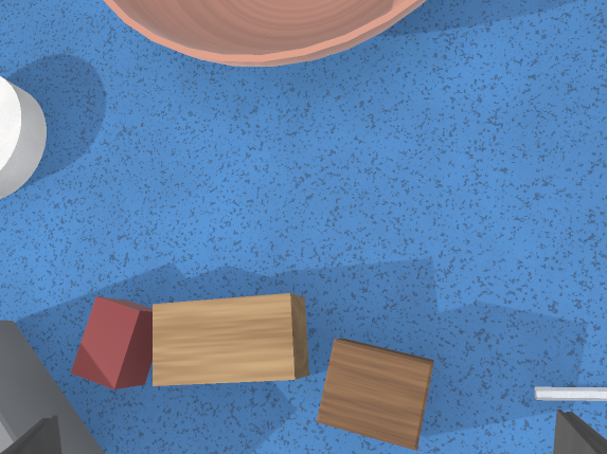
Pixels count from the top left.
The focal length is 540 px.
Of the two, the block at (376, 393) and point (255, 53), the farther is point (255, 53).
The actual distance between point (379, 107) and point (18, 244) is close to 20.3 centimetres.
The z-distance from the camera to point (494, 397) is 22.0 centimetres.
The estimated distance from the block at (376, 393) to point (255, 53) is 15.9 centimetres.
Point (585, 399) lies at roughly 20.9 centimetres from the camera.
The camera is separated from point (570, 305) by 22.0 centimetres.
